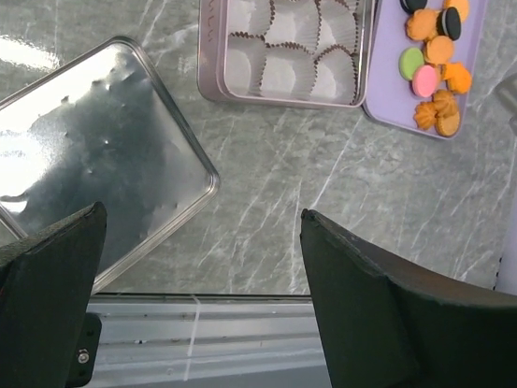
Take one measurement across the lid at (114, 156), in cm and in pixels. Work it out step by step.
Physical span ≈ 19.0 cm
Edges: (3, 224), (182, 115)
Span in the image = √((182 - 3)² + (224 - 115)²) = 210 px
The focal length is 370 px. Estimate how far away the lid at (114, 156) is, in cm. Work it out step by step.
Distance from the camera = focal length × physical span / span in the image = 370 × 19.0 / 210 = 33.5 cm
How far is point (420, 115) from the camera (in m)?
0.523
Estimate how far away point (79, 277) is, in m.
0.122
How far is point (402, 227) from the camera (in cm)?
55.1
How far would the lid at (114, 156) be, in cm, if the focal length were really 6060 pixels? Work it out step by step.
Distance from the camera = focal length × physical span / span in the image = 6060 × 19.0 / 210 = 548.3 cm
